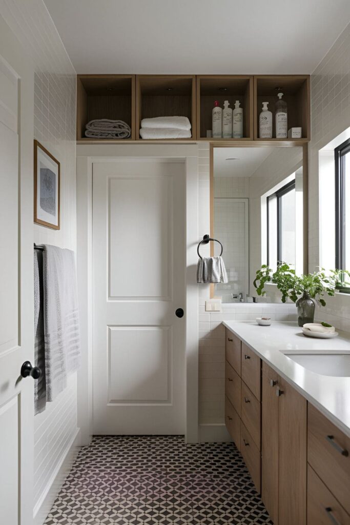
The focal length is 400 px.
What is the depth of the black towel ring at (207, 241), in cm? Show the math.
Opposite edges: (197, 247), (222, 247)
Real size ≈ 18.3 cm
Size in the image = 222 - 197 = 25 px
Distance = focal length × real size / size in the image = 400 × 18.3 / 25 = 292.8 cm
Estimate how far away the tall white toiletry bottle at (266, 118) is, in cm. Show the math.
Opposite edges: (265, 101), (265, 139)
Real size ≈ 26.9 cm
Size in the image = 139 - 101 = 38 px
Distance = focal length × real size / size in the image = 400 × 26.9 / 38 = 283.2 cm
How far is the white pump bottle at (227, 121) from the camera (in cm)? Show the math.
Opposite edges: (227, 100), (227, 138)
Real size ≈ 28.0 cm
Size in the image = 138 - 100 = 38 px
Distance = focal length × real size / size in the image = 400 × 28.0 / 38 = 294.7 cm
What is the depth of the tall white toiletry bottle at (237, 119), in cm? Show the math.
Opposite edges: (237, 100), (237, 138)
Real size ≈ 28.2 cm
Size in the image = 138 - 100 = 38 px
Distance = focal length × real size / size in the image = 400 × 28.2 / 38 = 296.8 cm
